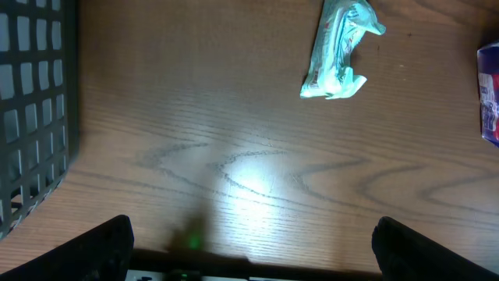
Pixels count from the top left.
- How far should the end effector advance along its axis to be level with the package at 487,110? Measure in inches.
- Around 8.9 inches
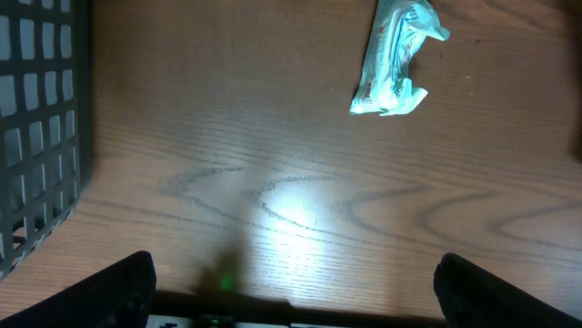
- How far should the end effector advance along its axis to be level with the teal packet? Measure in inches.
- Around 8.0 inches
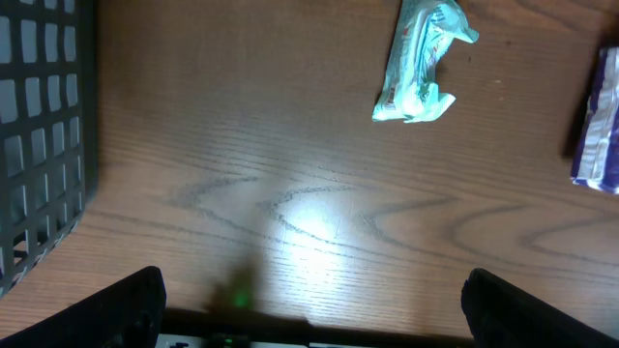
- How far should the end effector advance along its axis to be level with the package at 596,159? Measure in inches.
- Around 8.1 inches
